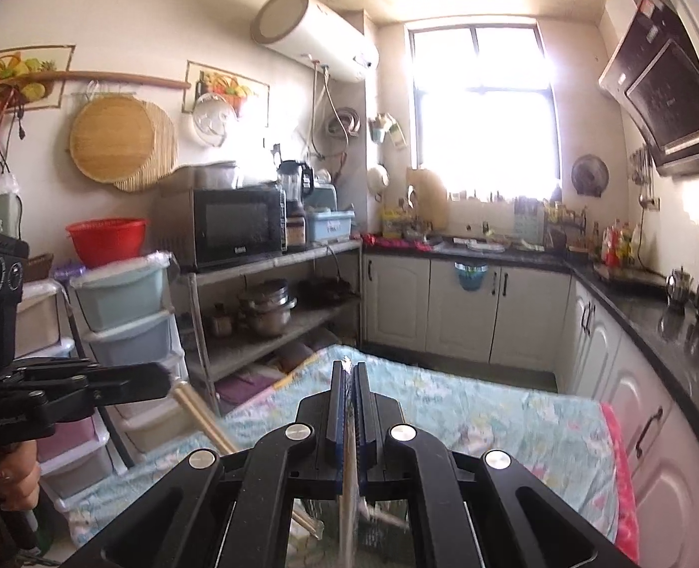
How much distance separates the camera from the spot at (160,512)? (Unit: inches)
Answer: 1.7 in
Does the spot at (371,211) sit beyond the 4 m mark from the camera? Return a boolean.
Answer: false
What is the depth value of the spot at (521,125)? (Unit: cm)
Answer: 177.9 cm
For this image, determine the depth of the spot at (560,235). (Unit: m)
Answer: 1.650 m
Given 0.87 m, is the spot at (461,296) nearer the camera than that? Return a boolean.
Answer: false
